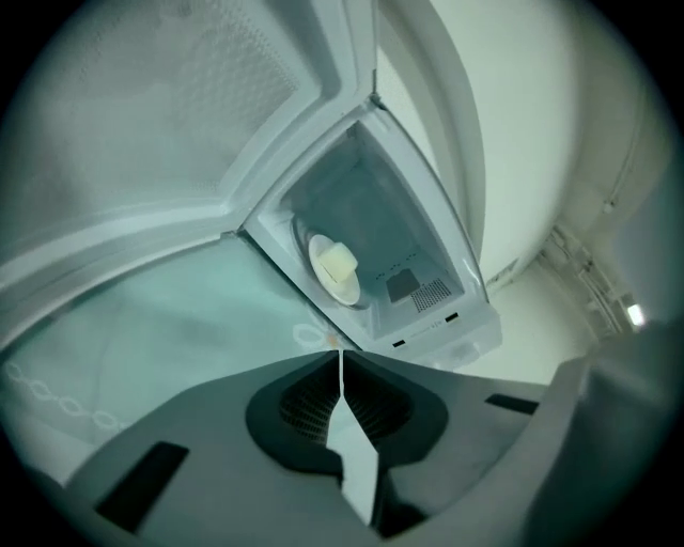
Query: What is the depth value of the dish? A rough figure will do.
Result: About 255 mm.
Query: What's the depth to pixel (369, 270)? A rough figure will do.
Result: About 477 mm.
Query: Now find how far pixel (417, 348) is from pixel (215, 360). A rough figure will do.
Result: About 290 mm.
